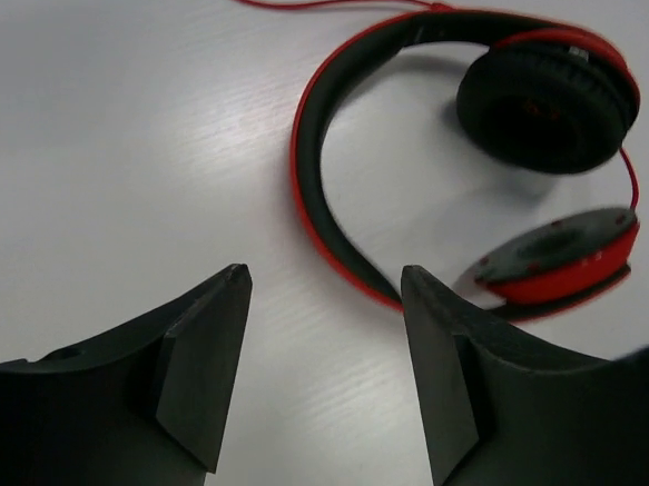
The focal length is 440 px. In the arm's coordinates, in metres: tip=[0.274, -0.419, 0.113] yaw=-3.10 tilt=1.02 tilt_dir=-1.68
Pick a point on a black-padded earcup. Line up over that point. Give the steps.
Black-padded earcup: pixel (529, 110)
Going straight down, the gripper lands at: (290, 273)
Gap right in the image ≈ 0.126 m
Gap up in the image ≈ 0.088 m
Image right, in the arm's axes = (cos(yaw), sin(yaw)) = (cos(-3.10), sin(-3.10)) = (-0.999, -0.042)
Image up, in the arm's axes = (-sin(yaw), cos(yaw)) = (0.042, -0.999)
Move = gap right × image right + gap up × image up = 0.126 × (-0.999, -0.042) + 0.088 × (0.042, -0.999) = (-0.122, -0.093) m
Goal = tip + move = (0.274, -0.419) + (-0.122, -0.093) = (0.152, -0.512) m
Length of the move = √((-0.122)² + (-0.093)²) = 0.153 m
Lined up before the move (within 0.02 m)? 0.153 ≥ 0.02, so no
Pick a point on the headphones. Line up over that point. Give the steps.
Headphones: pixel (549, 101)
Going straight down, the gripper lands at: (290, 273)
Gap right in the image ≈ 0.115 m
Gap up in the image ≈ 0.080 m
Image right, in the arm's axes = (cos(yaw), sin(yaw)) = (cos(-3.10), sin(-3.10)) = (-0.999, -0.042)
Image up, in the arm's axes = (-sin(yaw), cos(yaw)) = (0.042, -0.999)
Move = gap right × image right + gap up × image up = 0.115 × (-0.999, -0.042) + 0.080 × (0.042, -0.999) = (-0.112, -0.085) m
Goal = tip + move = (0.274, -0.419) + (-0.112, -0.085) = (0.162, -0.504) m
Length of the move = √((-0.112)² + (-0.085)²) = 0.141 m
Lined up before the move (within 0.02 m)? 0.141 ≥ 0.02, so no
